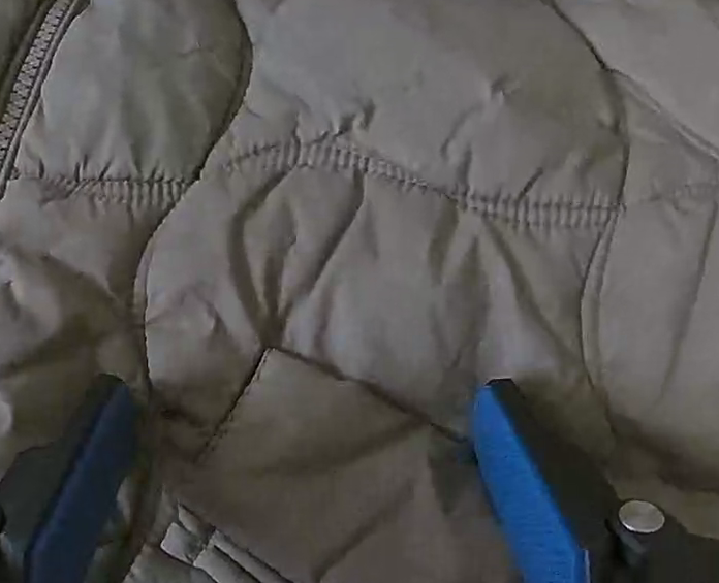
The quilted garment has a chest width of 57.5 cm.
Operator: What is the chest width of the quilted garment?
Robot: 57.5 cm
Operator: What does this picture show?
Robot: A close-up of a greyish-brown quilted garment with wavy stitched seams, with a gripper's two jaws at the bottom of the view.
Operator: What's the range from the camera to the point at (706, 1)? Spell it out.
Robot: Sixteen centimetres.
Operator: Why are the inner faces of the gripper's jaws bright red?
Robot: They aren't red; they're blue.
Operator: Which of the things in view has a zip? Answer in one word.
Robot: Jacket
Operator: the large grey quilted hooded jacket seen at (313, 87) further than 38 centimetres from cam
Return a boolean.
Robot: False
